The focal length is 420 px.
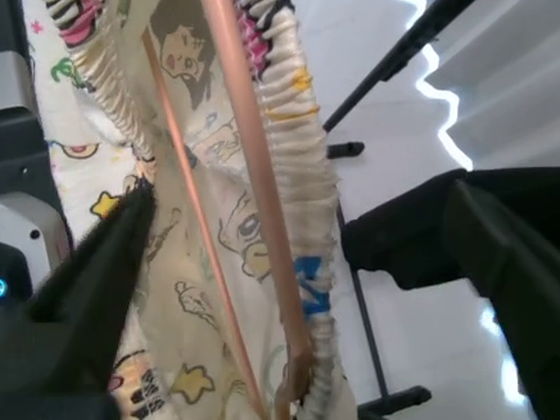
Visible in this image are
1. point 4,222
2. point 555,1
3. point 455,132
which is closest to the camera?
point 4,222

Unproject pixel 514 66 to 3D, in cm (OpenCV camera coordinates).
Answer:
(64.9, -39.8, 114.9)

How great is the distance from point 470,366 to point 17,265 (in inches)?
50.03

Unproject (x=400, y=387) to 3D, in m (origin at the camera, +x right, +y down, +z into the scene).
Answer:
(0.336, 0.495, 1.171)

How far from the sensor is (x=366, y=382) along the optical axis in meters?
1.14

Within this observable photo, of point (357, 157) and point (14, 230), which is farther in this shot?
point (357, 157)

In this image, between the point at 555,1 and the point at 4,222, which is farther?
the point at 555,1

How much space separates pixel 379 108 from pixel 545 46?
0.46m

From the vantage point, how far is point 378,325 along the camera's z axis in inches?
46.97

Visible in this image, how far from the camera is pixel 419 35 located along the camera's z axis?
0.69 metres

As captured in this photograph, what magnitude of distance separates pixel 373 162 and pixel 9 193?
1.09 meters

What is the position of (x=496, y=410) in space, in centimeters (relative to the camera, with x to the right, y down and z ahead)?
(63.8, 59.0, 123.5)

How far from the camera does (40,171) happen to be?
1.152 ft

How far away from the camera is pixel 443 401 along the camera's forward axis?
1.20 m

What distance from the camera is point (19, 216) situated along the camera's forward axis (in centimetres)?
32.5

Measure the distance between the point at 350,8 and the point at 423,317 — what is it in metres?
1.02

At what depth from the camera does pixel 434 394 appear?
1.20m

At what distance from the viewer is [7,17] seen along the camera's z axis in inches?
13.81

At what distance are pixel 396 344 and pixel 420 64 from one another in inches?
35.78

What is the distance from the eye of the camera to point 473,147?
4.317 ft

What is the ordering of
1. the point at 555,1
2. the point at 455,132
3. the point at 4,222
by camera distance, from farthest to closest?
the point at 455,132 > the point at 555,1 > the point at 4,222

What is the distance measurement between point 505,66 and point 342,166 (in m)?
0.54
